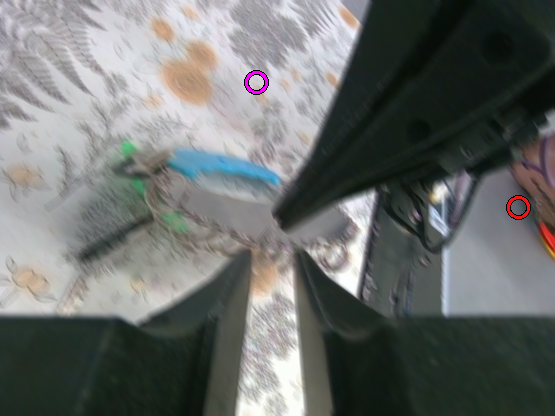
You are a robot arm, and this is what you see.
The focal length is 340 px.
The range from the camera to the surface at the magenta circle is 347 millimetres.
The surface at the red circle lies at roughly 658 millimetres from the camera.
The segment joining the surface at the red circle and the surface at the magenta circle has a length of 597 millimetres.
